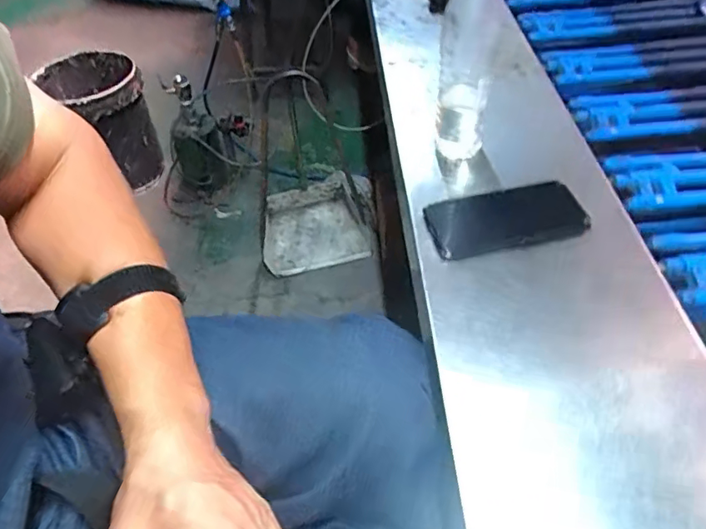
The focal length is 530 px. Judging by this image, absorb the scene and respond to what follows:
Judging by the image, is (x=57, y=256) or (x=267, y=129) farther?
(x=267, y=129)

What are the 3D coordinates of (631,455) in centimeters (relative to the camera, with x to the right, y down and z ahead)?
(21.5, 14.7, 40.8)

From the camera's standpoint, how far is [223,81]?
1.753 m

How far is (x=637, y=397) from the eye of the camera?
1.459ft

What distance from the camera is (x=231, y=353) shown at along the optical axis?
424 millimetres

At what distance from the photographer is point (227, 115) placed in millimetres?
1849

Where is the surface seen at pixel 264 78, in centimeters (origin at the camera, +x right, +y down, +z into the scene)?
(-28.6, -60.0, 170.8)

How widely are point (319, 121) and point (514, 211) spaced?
1.212 metres

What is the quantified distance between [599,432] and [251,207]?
4.922 ft

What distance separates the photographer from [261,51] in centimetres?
254.2

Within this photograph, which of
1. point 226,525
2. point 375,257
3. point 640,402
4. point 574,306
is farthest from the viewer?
point 375,257

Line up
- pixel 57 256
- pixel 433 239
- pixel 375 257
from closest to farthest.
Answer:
pixel 57 256 → pixel 433 239 → pixel 375 257

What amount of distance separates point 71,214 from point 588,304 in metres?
0.447

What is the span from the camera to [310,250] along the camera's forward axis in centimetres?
177.5

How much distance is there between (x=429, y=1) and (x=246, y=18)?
1.732m

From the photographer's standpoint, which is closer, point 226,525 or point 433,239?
point 226,525

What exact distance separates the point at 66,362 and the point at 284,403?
0.496ft

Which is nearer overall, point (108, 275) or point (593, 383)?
point (108, 275)

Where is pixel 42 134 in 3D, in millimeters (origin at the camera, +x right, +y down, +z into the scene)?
(-201, -84, 342)

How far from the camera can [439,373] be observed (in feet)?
1.504

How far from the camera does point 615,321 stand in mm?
492

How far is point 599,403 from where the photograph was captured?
0.440 meters

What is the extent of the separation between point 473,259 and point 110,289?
356 mm
